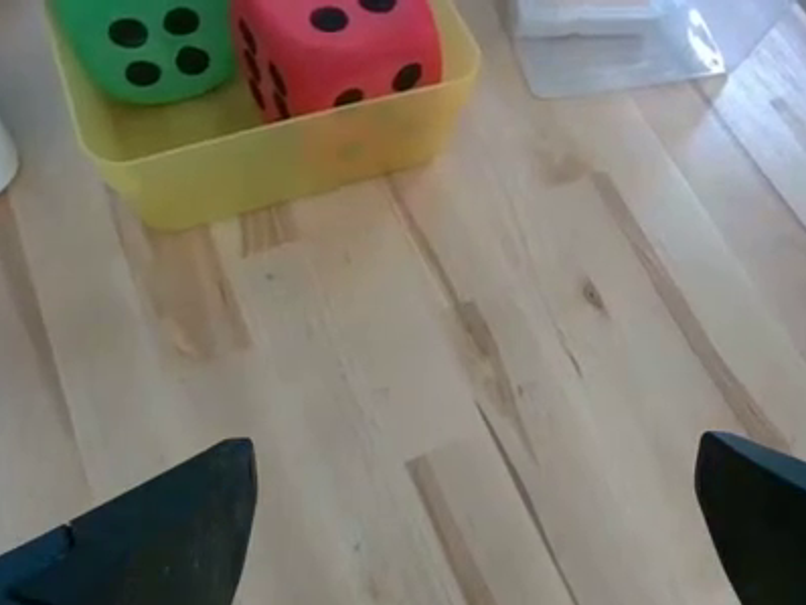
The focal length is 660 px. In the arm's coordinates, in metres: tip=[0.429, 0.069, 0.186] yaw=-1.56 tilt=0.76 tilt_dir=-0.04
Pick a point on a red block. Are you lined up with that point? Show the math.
Red block: pixel (333, 51)
Going straight down, the gripper lands at: (432, 577)
Gap right in the image ≈ -0.049 m
Gap up in the image ≈ 0.212 m
Image right, in the arm's axes = (cos(yaw), sin(yaw)) = (cos(-1.56), sin(-1.56)) = (0.011, -1.000)
Image up, in the arm's axes = (-sin(yaw), cos(yaw)) = (1.000, 0.011)
Move = gap right * image right + gap up * image up = -0.049 * (0.011, -1.000) + 0.212 * (1.000, 0.011) = (0.211, 0.051) m
Target = tip + move = (0.429, 0.069) + (0.211, 0.051) = (0.640, 0.120) m
Length of the move = sqrt(0.211^2 + 0.051^2) = 0.217 m
Lined up (within 0.02 m)? 0.217 >= 0.02, so no
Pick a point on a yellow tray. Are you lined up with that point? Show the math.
Yellow tray: pixel (197, 162)
Going straight down, the gripper lands at: (432, 577)
Gap right in the image ≈ -0.110 m
Gap up in the image ≈ 0.174 m
Image right, in the arm's axes = (cos(yaw), sin(yaw)) = (cos(-1.56), sin(-1.56)) = (0.011, -1.000)
Image up, in the arm's axes = (-sin(yaw), cos(yaw)) = (1.000, 0.011)
Move = gap right * image right + gap up * image up = -0.110 * (0.011, -1.000) + 0.174 * (1.000, 0.011) = (0.173, 0.112) m
Target = tip + move = (0.429, 0.069) + (0.173, 0.112) = (0.602, 0.181) m
Length of the move = sqrt(0.173^2 + 0.112^2) = 0.206 m
Lined up (within 0.02 m)? 0.206 >= 0.02, so no
